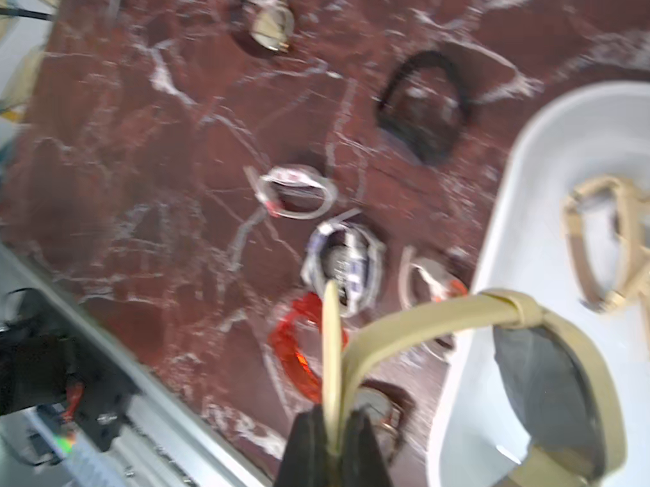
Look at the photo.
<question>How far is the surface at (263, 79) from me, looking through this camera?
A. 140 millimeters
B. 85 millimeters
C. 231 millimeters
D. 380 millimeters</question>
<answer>D</answer>
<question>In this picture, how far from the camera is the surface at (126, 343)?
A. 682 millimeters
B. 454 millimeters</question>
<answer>B</answer>
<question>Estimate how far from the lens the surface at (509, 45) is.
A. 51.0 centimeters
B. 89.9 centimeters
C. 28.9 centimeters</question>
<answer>C</answer>
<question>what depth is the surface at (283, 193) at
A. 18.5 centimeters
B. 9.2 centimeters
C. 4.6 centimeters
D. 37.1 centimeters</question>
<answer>D</answer>
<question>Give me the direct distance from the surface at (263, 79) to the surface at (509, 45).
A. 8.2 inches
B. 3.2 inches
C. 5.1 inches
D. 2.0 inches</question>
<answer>A</answer>
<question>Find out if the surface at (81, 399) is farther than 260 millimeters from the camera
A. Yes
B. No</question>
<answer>A</answer>
